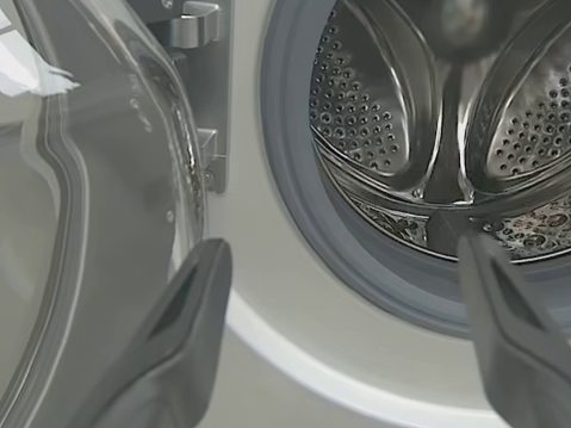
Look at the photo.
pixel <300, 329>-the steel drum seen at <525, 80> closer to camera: pixel <300, 329>
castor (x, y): castor not visible
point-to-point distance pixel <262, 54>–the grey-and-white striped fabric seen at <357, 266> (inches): not visible
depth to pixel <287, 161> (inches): 13
